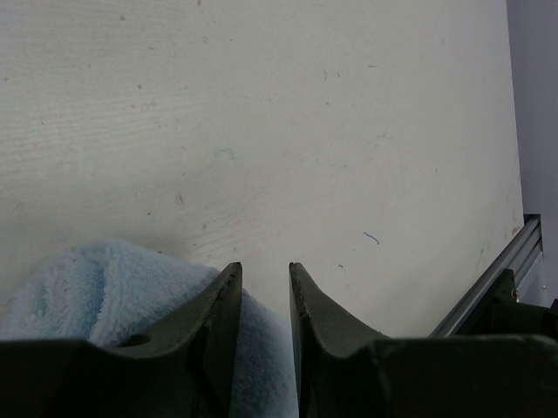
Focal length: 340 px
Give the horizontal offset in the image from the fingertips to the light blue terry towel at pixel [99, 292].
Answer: That's 6.4 cm to the left.
